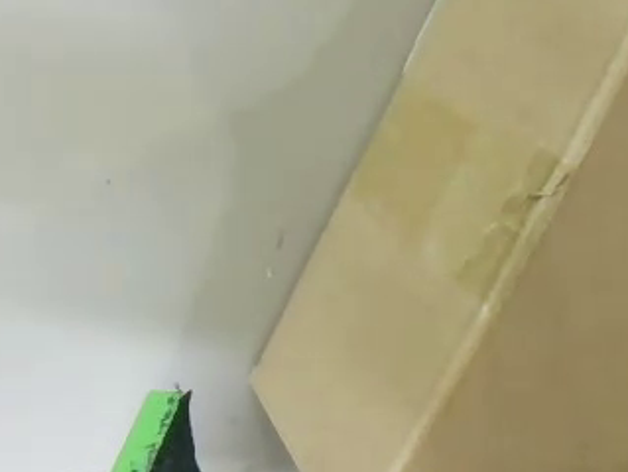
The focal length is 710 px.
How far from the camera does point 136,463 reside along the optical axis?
115mm

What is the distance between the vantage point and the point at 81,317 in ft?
0.858

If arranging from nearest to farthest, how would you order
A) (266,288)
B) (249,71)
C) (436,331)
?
(436,331), (249,71), (266,288)

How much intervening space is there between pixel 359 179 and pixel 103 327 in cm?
11.4

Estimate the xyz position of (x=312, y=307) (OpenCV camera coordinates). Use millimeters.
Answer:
(-1, 28, 278)

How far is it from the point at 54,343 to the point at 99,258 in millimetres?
40

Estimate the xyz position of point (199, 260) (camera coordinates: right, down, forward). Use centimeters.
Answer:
(-4.4, 0.9, 27.2)

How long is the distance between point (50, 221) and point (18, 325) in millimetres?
44

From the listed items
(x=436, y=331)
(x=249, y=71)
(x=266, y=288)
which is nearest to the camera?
(x=436, y=331)

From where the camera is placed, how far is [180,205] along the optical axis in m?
0.258

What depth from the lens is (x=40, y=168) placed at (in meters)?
0.231

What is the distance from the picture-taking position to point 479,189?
0.689ft

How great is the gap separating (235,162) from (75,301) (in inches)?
3.13

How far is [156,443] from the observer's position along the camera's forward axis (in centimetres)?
12.1

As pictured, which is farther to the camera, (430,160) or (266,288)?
(266,288)

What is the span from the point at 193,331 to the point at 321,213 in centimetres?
7.0

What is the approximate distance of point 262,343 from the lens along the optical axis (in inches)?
11.83

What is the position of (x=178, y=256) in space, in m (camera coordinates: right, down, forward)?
(-0.051, 0.008, 0.266)

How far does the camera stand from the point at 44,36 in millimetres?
213

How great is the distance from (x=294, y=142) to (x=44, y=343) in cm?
12.3

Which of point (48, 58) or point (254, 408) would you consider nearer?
point (48, 58)

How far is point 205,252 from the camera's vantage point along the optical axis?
271 millimetres

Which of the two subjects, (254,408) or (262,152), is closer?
(262,152)
